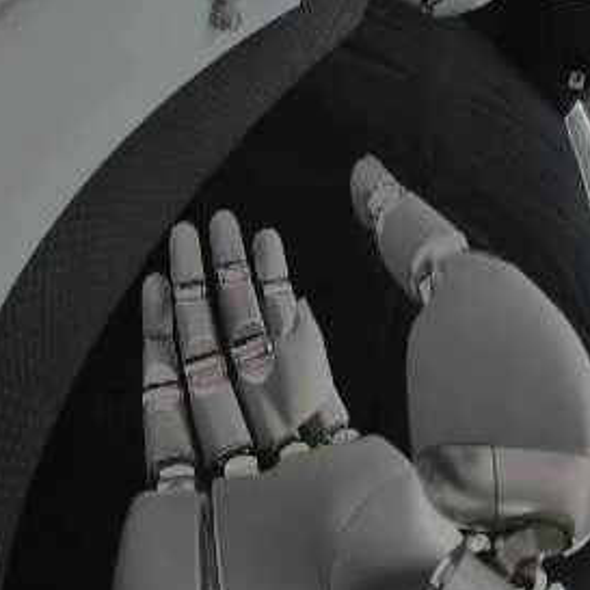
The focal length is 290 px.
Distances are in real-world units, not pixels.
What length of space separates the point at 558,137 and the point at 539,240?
0.72 m

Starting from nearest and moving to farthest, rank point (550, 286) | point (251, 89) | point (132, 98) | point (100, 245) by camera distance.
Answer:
1. point (132, 98)
2. point (100, 245)
3. point (251, 89)
4. point (550, 286)

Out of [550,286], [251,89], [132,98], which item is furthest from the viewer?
[550,286]

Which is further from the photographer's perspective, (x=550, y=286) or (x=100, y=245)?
(x=550, y=286)

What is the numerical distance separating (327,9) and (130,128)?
14.51 inches

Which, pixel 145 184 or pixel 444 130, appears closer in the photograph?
pixel 145 184

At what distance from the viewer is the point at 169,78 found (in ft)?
0.62

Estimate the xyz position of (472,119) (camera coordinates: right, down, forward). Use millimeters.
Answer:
(656, -539, 886)

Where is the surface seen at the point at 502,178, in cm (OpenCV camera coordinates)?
(73.2, -33.6, 82.9)

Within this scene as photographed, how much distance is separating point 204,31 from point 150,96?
60 mm

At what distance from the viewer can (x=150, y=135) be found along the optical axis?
20.9cm

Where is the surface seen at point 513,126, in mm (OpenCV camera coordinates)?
(916, -586, 926)

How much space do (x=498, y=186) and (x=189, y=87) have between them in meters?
1.00

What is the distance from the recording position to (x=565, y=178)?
2.968 feet

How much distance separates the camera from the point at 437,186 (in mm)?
777

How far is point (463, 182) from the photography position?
2.613 ft

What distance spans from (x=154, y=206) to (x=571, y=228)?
1397 millimetres

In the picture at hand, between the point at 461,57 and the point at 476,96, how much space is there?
216 millimetres

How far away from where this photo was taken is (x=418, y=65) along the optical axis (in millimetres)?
922

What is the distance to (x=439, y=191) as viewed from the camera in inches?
30.49

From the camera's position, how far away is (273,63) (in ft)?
1.09

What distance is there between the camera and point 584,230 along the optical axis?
33.19 inches
